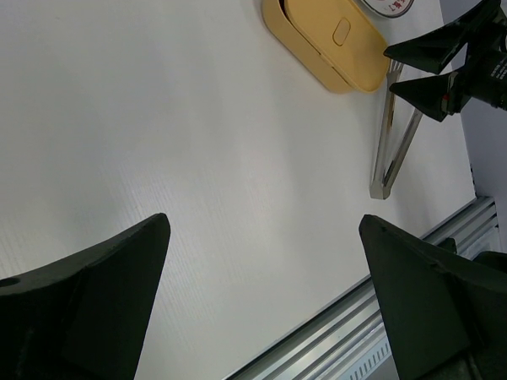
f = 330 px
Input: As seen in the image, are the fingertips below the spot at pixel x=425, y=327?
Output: No.
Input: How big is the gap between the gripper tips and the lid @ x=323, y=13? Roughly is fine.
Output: About 37 centimetres straight-line.
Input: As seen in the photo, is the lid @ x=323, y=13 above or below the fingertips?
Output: In the photo, the lid @ x=323, y=13 is above the fingertips.
